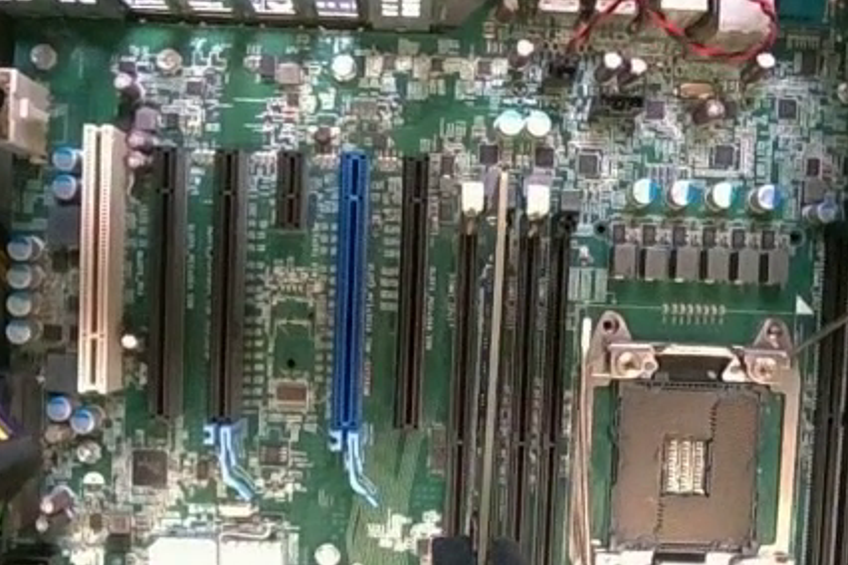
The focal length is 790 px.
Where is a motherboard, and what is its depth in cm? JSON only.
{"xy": [363, 295], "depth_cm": 25.9}
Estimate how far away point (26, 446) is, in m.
0.207
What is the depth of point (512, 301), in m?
0.261
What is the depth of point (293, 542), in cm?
26.5
